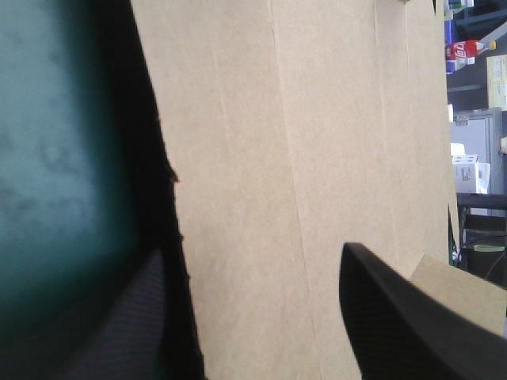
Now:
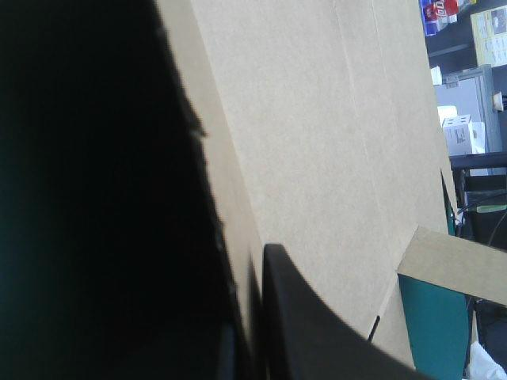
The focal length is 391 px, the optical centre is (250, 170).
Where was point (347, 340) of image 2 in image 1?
on the gripper
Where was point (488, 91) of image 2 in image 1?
[496, 134]
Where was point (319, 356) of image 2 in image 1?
on the gripper
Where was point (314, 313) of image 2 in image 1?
on the gripper
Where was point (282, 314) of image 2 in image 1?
on the gripper
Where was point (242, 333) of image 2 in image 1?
on the gripper
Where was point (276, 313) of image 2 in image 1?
on the gripper
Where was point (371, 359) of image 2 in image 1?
on the gripper
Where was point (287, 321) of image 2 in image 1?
on the gripper
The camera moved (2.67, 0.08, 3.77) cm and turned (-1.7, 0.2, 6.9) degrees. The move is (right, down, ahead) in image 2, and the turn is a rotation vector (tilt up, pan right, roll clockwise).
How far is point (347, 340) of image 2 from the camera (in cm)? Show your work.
In image 1: it moves with the camera, so can't triangulate
Depth ≈ 6.9 cm
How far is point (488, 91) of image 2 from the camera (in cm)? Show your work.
In image 1: (496, 134)
Lens distortion: small
With the camera's turn undone = (496, 134) rotated by (1.7, -0.2, -6.9) degrees = (488, 93)
Parallax in y = 93 − 91 = 2 px, too small to triangulate
Depth ≈ 278.8 cm
